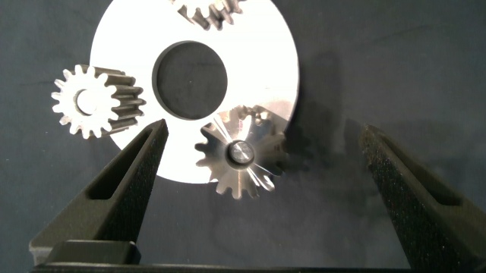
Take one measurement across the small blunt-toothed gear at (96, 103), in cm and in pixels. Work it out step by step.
Actual span: about 4.0 cm
Opposite edges: (92, 135), (102, 68)
Apparent span = sqrt((102 - 92)^2 + (135 - 68)^2) = 68 px
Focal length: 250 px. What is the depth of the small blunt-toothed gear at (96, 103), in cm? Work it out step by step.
Distance from the camera = focal length * actual span / apparent span = 250 * 4.0 / 68 = 14.7 cm
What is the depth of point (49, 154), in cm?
18.6
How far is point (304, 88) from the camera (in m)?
0.158
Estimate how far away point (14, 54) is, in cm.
17.5
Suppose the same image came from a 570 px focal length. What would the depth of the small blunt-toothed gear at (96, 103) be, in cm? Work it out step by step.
Distance from the camera = focal length * actual span / apparent span = 570 * 4.0 / 68 = 33.5 cm
